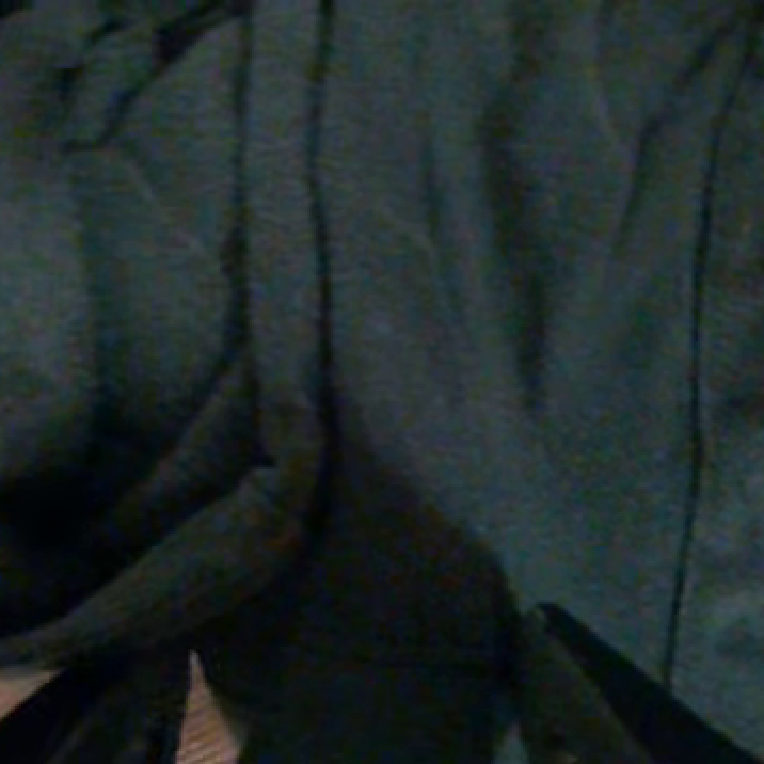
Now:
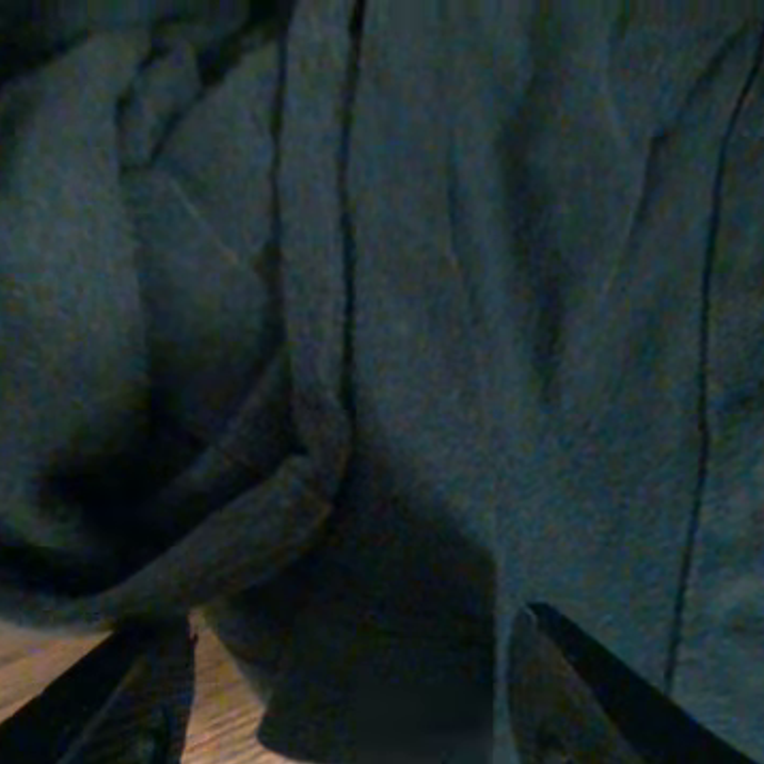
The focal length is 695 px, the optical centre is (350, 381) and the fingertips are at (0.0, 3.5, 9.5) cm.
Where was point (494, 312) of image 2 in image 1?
[476, 310]
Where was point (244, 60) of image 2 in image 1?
[206, 36]
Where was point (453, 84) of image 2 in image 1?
[430, 66]
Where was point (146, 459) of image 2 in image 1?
[89, 474]
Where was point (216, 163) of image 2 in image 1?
[175, 144]
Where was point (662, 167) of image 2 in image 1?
[653, 158]
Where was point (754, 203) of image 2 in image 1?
[746, 197]
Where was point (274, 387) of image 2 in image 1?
[238, 390]
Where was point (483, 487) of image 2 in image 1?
[471, 500]
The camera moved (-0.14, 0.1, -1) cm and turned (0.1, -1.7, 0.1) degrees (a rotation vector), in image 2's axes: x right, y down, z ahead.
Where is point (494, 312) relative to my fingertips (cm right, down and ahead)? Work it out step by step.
Match in image 1: (476, 310)
Lens distortion: small
Without the rotation = (476, 310) rotated by (-0.1, 1.7, -0.1) degrees = (497, 311)
Shift in x = 497 - 494 = 3 px, too small to triangulate
Depth ~ 11.7 cm
Right of the camera = (x - centre x) * depth / focal length = (494 - 350) * 11.7 / 695 = 2.4 cm
Down from the camera = (y - centre y) * depth / focal length = (312 - 381) * 11.7 / 695 = -1.2 cm
Offset = (right, down, depth) - fingertips = (2.4, -1.2, 11.7) - (0.0, 3.5, 9.5) = (2.4, -4.7, 2.2) cm
Is that point where the fingertips would close? no
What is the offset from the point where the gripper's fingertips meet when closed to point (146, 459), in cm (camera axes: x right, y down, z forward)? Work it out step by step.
Match in image 1: (89, 474)
Lens distortion: small
Without the rotation = (89, 474) rotated by (-0.1, 1.7, -0.1) degrees = (112, 475)
Shift in x = 112 - 146 = -34 px
Pixels from centre = 112 - 350 = -238 px
Depth = (focal length * move right - pixels from centre * move ahead) / shift = (695 * (-0.14) - (-238) * (-1)) / (-34) = (-97.3 - 238) / (-34) = -335.3 / (-34) = 9.9 cm
Right of the camera = (x - centre x) * depth / focal length = (146 - 350) * 9.9 / 695 = -2.9 cm
Down from the camera = (y - centre y) * depth / focal length = (459 - 381) * 9.9 / 695 = 1.1 cm
Offset = (right, down, depth) - fingertips = (-2.9, 1.1, 9.9) - (0.0, 3.5, 9.5) = (-2.9, -2.4, 0.4) cm
Is that point where the fingertips would close? no
